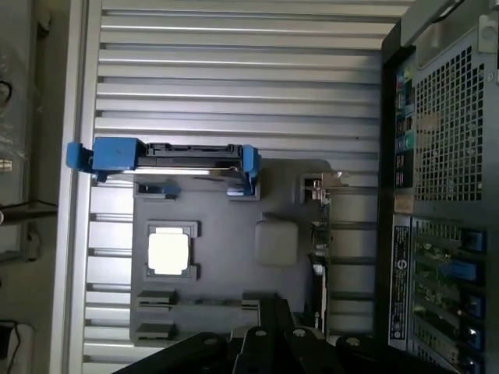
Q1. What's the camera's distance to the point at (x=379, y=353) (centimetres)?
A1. 9.3cm

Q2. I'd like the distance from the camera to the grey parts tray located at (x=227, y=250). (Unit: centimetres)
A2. 33.6cm

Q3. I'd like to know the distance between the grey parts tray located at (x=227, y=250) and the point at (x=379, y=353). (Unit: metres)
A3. 0.252m

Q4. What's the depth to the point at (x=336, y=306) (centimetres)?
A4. 33.9cm

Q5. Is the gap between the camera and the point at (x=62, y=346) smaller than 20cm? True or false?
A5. False

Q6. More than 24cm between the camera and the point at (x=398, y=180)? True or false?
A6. True

